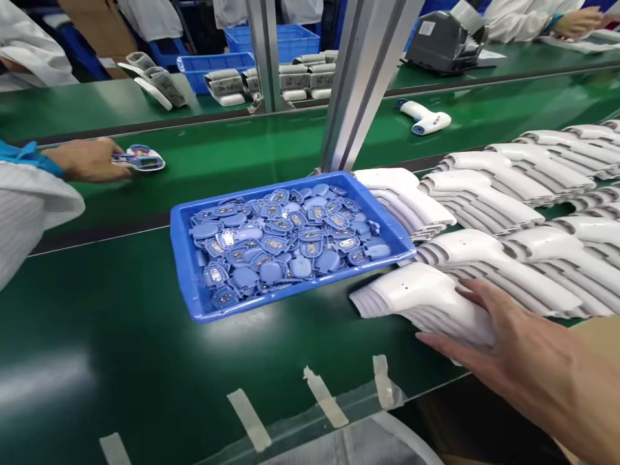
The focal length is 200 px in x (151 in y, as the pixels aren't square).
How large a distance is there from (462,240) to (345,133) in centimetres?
21.5

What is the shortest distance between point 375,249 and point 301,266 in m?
0.091

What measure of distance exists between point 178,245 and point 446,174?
1.226ft

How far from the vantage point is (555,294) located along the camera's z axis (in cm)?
22.4

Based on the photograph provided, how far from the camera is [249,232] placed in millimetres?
235

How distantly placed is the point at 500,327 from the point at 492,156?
0.336 m

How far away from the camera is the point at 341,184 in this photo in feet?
1.000

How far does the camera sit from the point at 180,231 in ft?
0.719

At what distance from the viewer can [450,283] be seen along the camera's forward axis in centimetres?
22.7

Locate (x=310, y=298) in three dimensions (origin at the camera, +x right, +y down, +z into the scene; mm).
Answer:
(-1, 160, 374)

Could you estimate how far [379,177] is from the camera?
0.295m

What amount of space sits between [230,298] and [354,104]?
0.293 m

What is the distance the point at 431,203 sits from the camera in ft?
0.894

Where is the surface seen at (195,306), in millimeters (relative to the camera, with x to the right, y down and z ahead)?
(-108, 93, 184)

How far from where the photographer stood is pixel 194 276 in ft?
0.652

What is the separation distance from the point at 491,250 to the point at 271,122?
0.589 metres

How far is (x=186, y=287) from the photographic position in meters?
0.191

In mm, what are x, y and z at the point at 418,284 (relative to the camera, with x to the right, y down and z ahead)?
(110, 71, 215)
